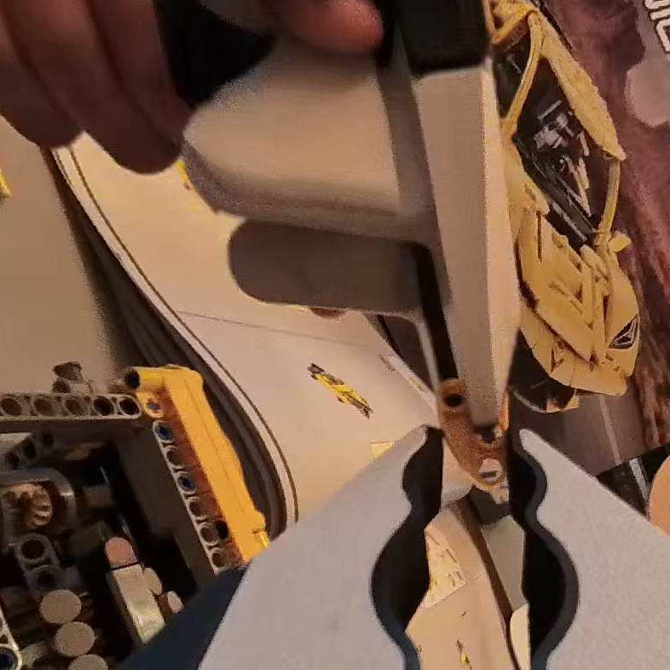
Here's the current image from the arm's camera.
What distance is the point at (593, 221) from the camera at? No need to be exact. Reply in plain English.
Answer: The point at (593, 221) sits 429 millimetres from the camera.
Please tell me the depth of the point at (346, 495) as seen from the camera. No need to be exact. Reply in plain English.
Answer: In camera coordinates, the point at (346, 495) has a depth of 110 millimetres.
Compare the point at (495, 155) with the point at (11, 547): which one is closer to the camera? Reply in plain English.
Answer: In the comparison between the point at (495, 155) and the point at (11, 547), the closer to the camera is the point at (495, 155).
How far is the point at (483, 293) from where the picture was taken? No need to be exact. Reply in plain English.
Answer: The z-distance from the camera to the point at (483, 293) is 136 millimetres.
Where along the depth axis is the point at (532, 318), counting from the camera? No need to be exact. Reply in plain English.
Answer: Measured from the camera, the point at (532, 318) is 443 millimetres away.
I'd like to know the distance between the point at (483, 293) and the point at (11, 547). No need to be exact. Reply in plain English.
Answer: The distance from the point at (483, 293) to the point at (11, 547) is 130 millimetres.
